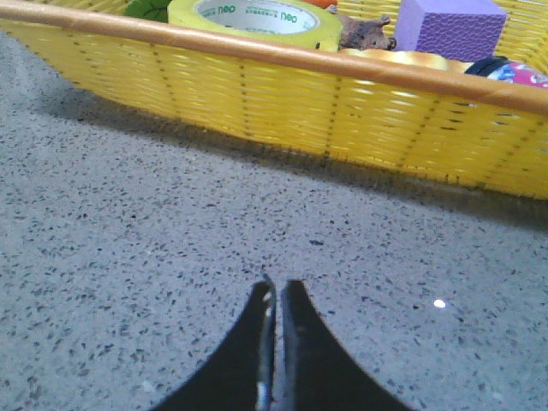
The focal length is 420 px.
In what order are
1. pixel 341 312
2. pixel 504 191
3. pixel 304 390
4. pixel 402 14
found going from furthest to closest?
pixel 402 14 → pixel 504 191 → pixel 341 312 → pixel 304 390

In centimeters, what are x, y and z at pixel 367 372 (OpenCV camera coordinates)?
(3.1, 5.9, 14.2)

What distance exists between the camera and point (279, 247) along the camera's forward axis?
184 millimetres

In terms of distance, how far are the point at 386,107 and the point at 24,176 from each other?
6.86 inches

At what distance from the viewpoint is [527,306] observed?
0.565 feet

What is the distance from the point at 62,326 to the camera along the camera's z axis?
14.4 cm

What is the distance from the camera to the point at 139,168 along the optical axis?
0.721 feet

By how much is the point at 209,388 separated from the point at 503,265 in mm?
165

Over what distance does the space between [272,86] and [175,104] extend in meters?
0.068

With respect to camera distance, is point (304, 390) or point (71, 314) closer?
point (304, 390)

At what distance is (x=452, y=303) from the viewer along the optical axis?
0.555 ft

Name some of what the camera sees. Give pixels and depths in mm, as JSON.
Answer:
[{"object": "purple block", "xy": [449, 29], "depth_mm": 304}]

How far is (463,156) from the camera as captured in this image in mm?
200

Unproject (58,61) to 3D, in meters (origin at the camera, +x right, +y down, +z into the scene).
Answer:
(-0.122, -0.076, 0.237)

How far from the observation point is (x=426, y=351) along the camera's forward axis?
0.151m

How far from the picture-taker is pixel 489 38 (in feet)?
1.017

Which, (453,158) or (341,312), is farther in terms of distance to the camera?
(453,158)

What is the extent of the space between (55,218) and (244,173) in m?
0.092
